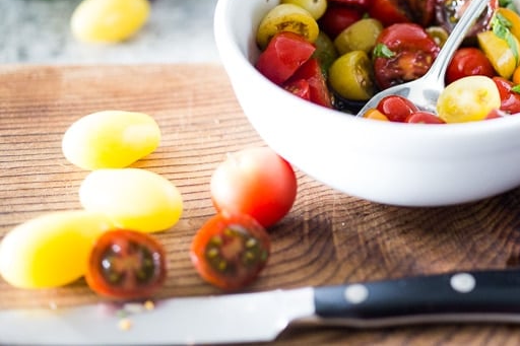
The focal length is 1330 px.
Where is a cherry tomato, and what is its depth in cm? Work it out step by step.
Position in the image: (254, 185)
Edge pixels: (211, 178), (296, 192)
Apparent size = √((296 - 211)² + (192 - 178)²) = 86 px
True size ≈ 2.9 cm
Depth = focal length × true size / apparent size = 1330 × 2.9 / 86 = 44.8 cm
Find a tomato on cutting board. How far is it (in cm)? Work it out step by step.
Position in the image: (126, 265)
Edge pixels: (87, 268), (166, 262)
Apparent size = √((166 - 87)² + (268 - 262)²) = 79 px
True size ≈ 2.5 cm
Depth = focal length × true size / apparent size = 1330 × 2.5 / 79 = 42.1 cm
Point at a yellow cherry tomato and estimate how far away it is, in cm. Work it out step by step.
Position in the image: (132, 198)
Edge pixels: (79, 187), (182, 210)
Apparent size = √((182 - 79)² + (210 - 187)²) = 106 px
True size ≈ 3.5 cm
Depth = focal length × true size / apparent size = 1330 × 3.5 / 106 = 43.9 cm
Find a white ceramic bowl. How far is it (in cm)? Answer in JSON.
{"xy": [409, 145], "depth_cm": 41.6}
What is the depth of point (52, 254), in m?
0.425
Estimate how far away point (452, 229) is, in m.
0.460
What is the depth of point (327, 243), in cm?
45.4
